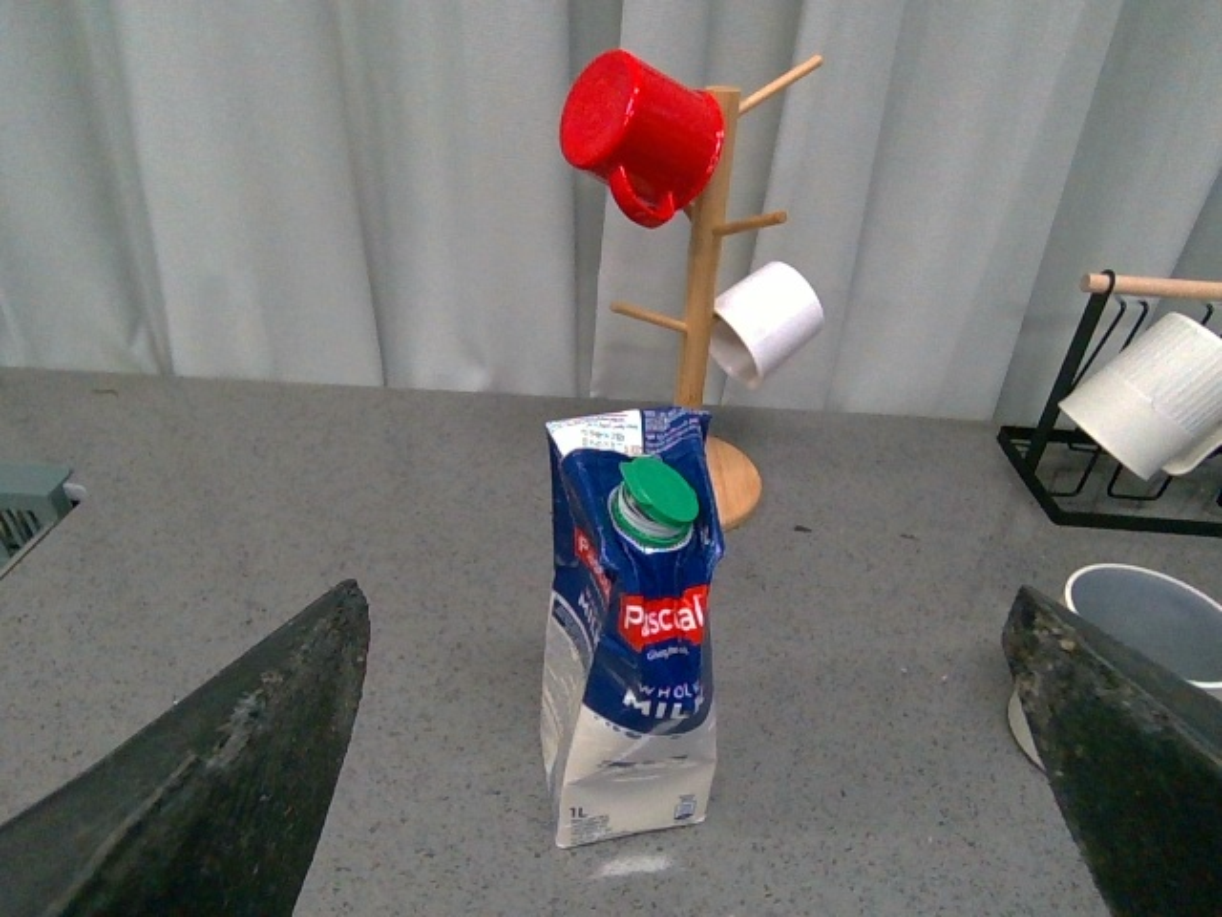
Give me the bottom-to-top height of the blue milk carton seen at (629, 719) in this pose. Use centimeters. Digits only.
20.3
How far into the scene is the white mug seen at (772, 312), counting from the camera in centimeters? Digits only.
52.7
